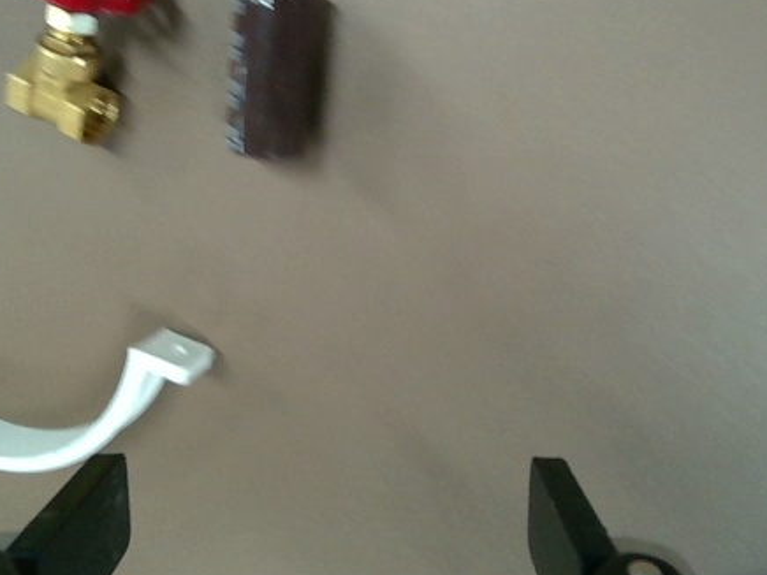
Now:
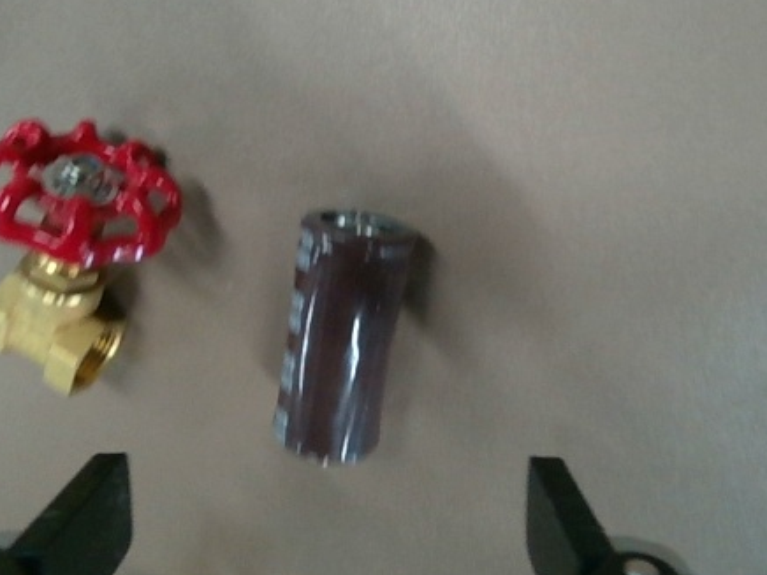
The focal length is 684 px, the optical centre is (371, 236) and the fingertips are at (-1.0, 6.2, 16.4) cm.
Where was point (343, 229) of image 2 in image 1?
out of view
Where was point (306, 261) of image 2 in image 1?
[240, 7]
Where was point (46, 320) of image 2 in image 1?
[59, 79]
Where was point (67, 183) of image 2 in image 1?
out of view
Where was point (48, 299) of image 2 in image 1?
[59, 60]
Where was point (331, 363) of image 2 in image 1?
[265, 82]
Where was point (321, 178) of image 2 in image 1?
out of view
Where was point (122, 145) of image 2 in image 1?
out of view
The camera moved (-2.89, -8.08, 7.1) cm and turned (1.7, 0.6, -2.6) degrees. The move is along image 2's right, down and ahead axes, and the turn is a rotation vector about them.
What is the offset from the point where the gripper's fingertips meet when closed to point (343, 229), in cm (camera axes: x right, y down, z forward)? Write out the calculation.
Same point in image 1: out of view, so can't triangulate
Estimated depth ≈ 17.2 cm
Right of the camera = (x - centre x) * depth / focal length = (343 - 371) * 17.2 / 684 = -0.7 cm
Down from the camera = (y - centre y) * depth / focal length = (229 - 236) * 17.2 / 684 = -0.2 cm
From the fingertips = (right, down, depth) - fingertips = (-0.7, -0.2, 17.2) - (-1.0, 6.2, 16.4) = (0.3, -6.4, 0.8) cm
Would the fingertips close on that exact spot? no
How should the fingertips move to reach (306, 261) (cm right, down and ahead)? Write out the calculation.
Same point in image 1: (240, 7)
Lens distortion: small
Corrected for the turn = (240, 7) rotated by (-1.7, -0.6, 2.6) degrees = (244, 23)
Disparity in y = 23 - 261 = -238 px
Pixels from centre = 23 - 236 = -213 px
Depth = (focal length * move down - pixels from centre * move ahead) / disparity = (684 * (-8.08) - (-213) * 7.1) / (-238) = (-5526.72 - (-1512.3)) / (-238) = -4014.42 / (-238) = 16.9 cm
Right of the camera = (x - centre x) * depth / focal length = (306 - 371) * 16.9 / 684 = -1.6 cm
Down from the camera = (y - centre y) * depth / focal length = (261 - 236) * 16.9 / 684 = 0.6 cm
From the fingertips = (right, down, depth) - fingertips = (-1.6, 0.6, 16.9) - (-1.0, 6.2, 16.4) = (-0.6, -5.6, 0.5) cm
Would the fingertips close on that exact spot? no
